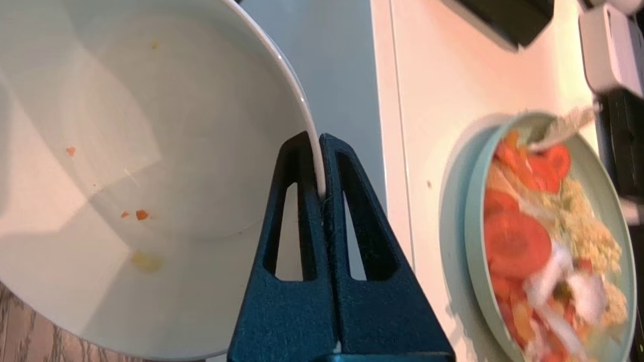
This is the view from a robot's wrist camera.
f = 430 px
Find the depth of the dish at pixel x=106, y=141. Approximately 17.6 centimetres.
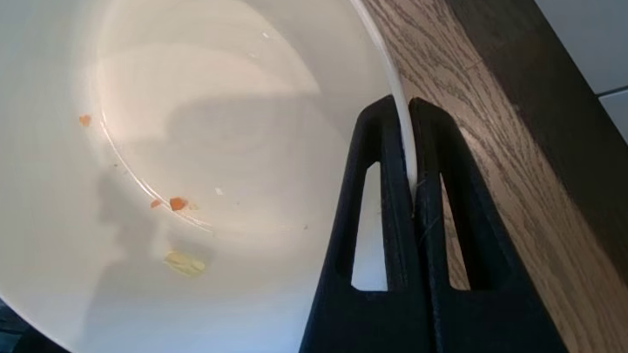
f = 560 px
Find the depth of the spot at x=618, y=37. Approximately 44.0 centimetres.
